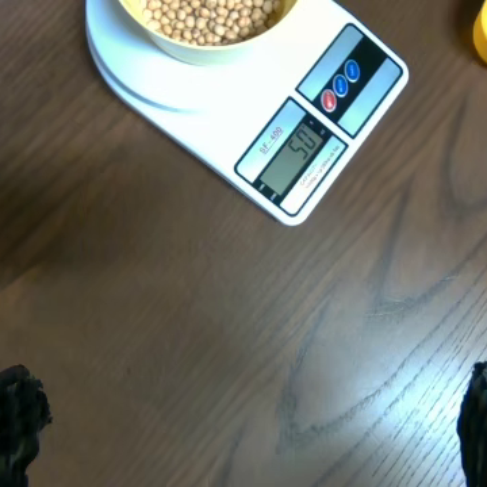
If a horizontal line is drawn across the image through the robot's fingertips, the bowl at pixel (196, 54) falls above it.
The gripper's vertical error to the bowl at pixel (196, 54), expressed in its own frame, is 2.3 inches up.
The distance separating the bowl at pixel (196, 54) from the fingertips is 8.8 inches.
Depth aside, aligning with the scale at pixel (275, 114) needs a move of 0.5 inches right and 0.7 inches up.
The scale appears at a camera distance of 12.1 inches.
